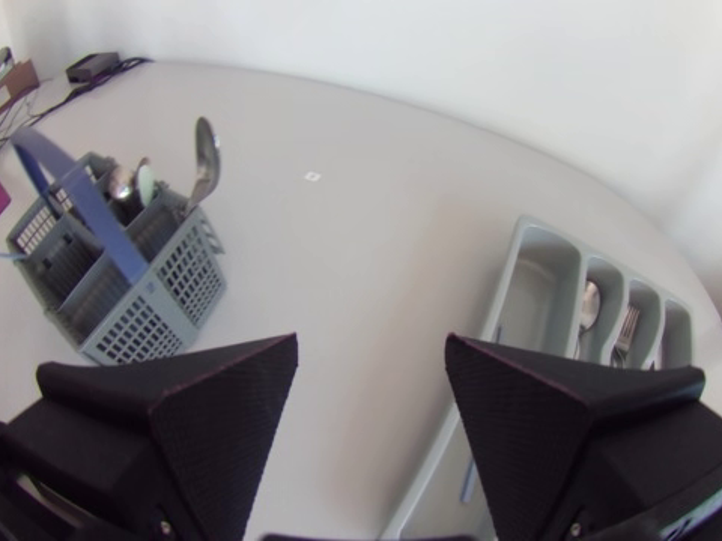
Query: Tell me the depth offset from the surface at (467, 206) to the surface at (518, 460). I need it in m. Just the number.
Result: -0.366
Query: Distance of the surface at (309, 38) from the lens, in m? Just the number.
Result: 0.555
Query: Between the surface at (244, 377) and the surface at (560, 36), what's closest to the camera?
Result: surface at (244, 377)
